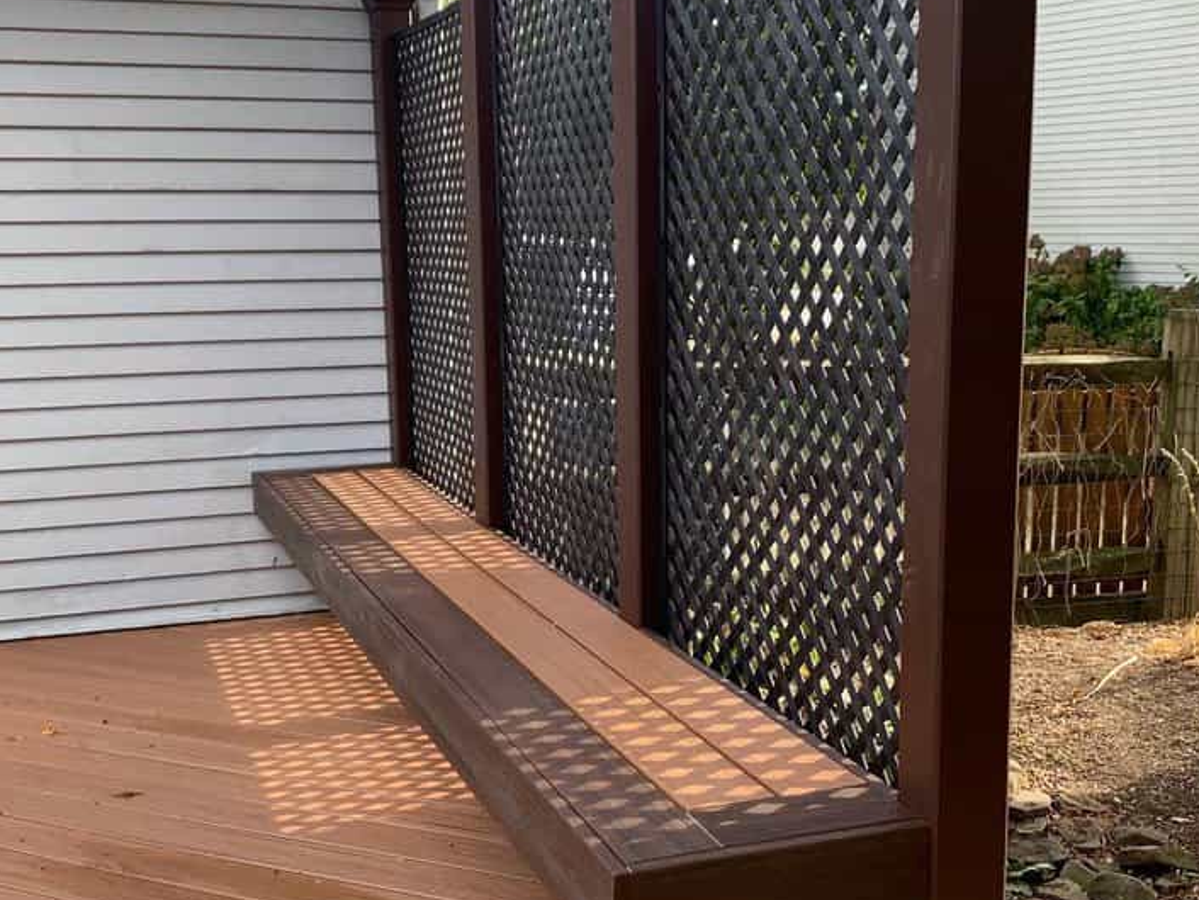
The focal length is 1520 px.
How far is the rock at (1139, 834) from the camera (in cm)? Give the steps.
Edge pixels: (1111, 838), (1166, 836)
True size ~ 12.8 cm
Size in pixels = sqrt((1166 - 1111)**2 + (838 - 836)**2) = 55 px
Depth = focal length * true size / size in pixels = 1520 * 12.8 / 55 = 353.7 cm
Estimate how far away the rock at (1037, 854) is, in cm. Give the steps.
Edge pixels: (1007, 854), (1066, 851)
True size ~ 13.6 cm
Size in pixels = sqrt((1066 - 1007)**2 + (854 - 851)**2) = 59 px
Depth = focal length * true size / size in pixels = 1520 * 13.6 / 59 = 350.4 cm
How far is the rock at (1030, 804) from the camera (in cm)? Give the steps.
Edge pixels: (1007, 804), (1052, 804)
True size ~ 11.0 cm
Size in pixels = 1052 - 1007 = 45 px
Depth = focal length * true size / size in pixels = 1520 * 11.0 / 45 = 371.6 cm
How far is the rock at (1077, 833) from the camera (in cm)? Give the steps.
Edge pixels: (1056, 833), (1105, 833)
True size ~ 11.5 cm
Size in pixels = 1105 - 1056 = 49 px
Depth = focal length * true size / size in pixels = 1520 * 11.5 / 49 = 356.7 cm
